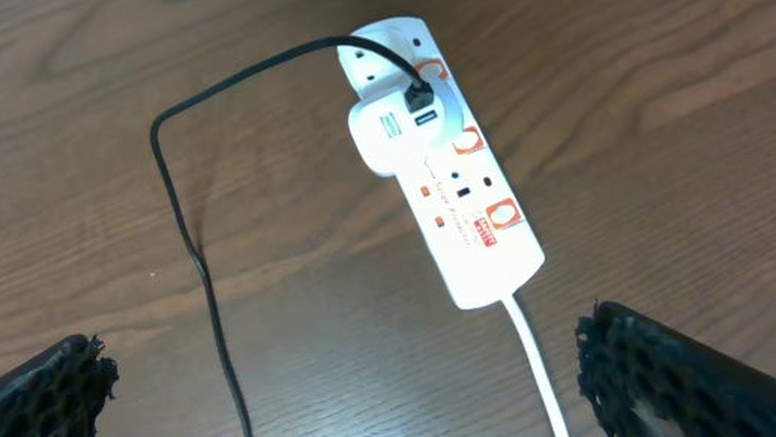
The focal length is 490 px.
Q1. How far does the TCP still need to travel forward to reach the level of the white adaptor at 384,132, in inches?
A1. 8.5

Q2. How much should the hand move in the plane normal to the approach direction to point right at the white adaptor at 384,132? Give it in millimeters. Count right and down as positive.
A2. (+35, +27)

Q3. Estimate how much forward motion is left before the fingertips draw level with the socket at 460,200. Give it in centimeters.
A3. 21.4

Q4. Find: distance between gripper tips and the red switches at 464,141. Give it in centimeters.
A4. 26.0

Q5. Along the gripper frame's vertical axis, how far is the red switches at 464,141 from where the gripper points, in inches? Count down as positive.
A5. +1.6

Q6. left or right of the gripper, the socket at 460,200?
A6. right

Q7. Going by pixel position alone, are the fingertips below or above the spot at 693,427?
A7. above

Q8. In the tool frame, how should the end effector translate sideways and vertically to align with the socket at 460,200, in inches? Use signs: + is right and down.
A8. (+3.4, +2.9)

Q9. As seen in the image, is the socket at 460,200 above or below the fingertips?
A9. above

